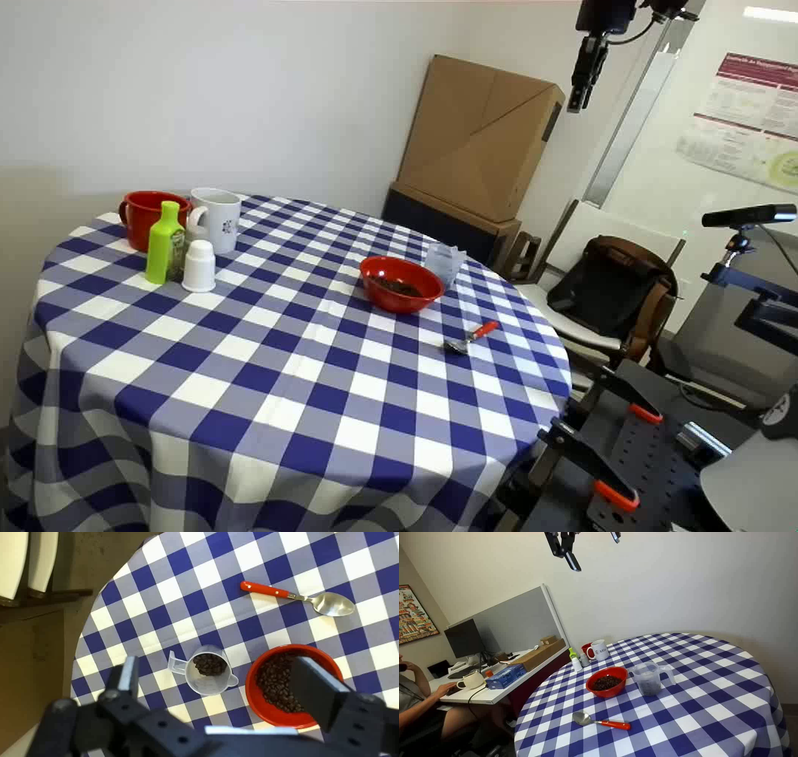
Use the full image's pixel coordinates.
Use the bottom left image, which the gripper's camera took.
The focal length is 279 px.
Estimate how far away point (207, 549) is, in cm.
54.1
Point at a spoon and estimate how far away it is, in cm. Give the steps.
Position in the image: (297, 597)
Edges: (240, 588), (355, 608)
Size in pixels = √((355 - 240)² + (608 - 588)²) = 117 px
Actual size ≈ 20.5 cm
Depth = focal length · actual size / size in pixels = 279 · 20.5 / 117 = 48.9 cm
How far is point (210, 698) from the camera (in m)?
0.603
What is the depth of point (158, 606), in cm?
58.5
